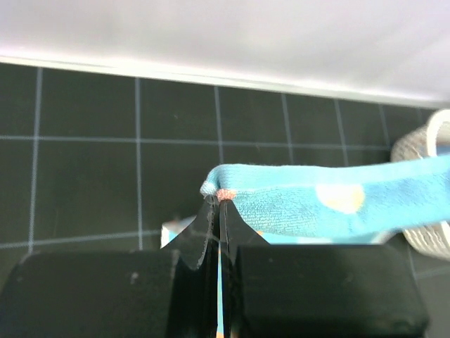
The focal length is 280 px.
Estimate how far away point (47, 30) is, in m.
0.279
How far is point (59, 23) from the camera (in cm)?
27.2
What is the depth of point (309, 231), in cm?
17.0
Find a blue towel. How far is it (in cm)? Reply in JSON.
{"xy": [300, 201], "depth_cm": 17.2}
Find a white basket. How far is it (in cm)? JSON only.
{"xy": [430, 239], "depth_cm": 39.7}
